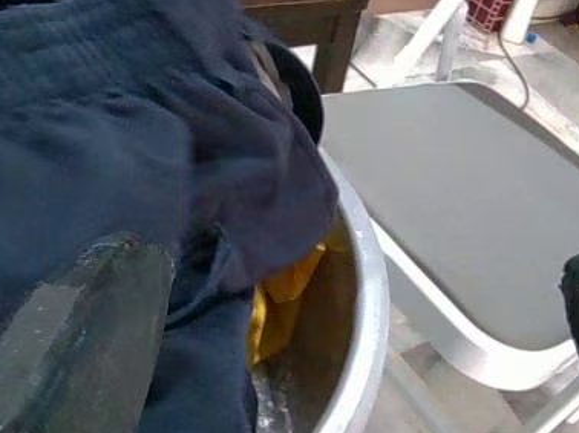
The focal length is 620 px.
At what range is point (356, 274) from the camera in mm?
268

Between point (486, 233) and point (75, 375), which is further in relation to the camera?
point (486, 233)

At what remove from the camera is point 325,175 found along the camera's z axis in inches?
9.32

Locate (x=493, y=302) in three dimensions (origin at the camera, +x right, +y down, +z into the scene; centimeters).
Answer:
(17.1, 7.2, 51.1)

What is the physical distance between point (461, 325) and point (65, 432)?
46.0 centimetres

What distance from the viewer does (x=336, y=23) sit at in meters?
0.883

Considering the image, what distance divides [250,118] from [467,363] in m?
0.371

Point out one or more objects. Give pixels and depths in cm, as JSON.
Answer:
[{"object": "basin", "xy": [343, 390], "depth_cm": 21.3}]

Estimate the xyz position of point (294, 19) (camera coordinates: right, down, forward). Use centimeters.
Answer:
(0.7, -26.2, 84.4)

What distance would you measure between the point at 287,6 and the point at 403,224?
15.62 inches

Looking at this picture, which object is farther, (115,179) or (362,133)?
(362,133)

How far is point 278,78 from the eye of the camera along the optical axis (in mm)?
263

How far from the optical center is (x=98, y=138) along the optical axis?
15.2 centimetres

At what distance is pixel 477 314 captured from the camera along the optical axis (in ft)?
1.627

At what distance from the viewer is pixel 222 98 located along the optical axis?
0.186 metres

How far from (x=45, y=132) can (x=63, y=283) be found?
7.8 centimetres

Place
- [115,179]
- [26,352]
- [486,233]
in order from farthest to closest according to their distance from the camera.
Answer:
[486,233] > [115,179] > [26,352]

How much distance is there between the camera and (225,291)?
0.187 m
